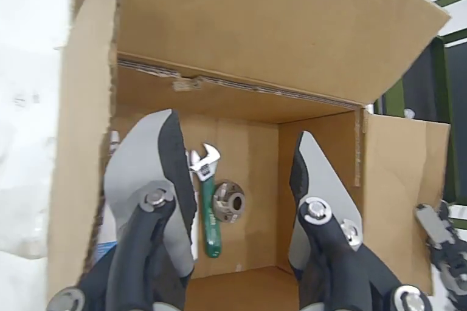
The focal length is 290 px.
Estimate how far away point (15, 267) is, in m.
0.291
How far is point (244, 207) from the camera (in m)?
0.427
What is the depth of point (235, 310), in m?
0.307
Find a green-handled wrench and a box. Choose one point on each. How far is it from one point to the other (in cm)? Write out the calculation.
Green-handled wrench: at (203, 169), depth ≈ 39.3 cm
Box: at (214, 8), depth ≈ 19.4 cm
Offset across the image ≈ 13.3 cm
Depth offset = 39.3 - 19.4 = 19.9 cm
Straight-line distance = √(offset across the image² + depth offset²) = √(13.3² + 19.9²) = 23.9 cm
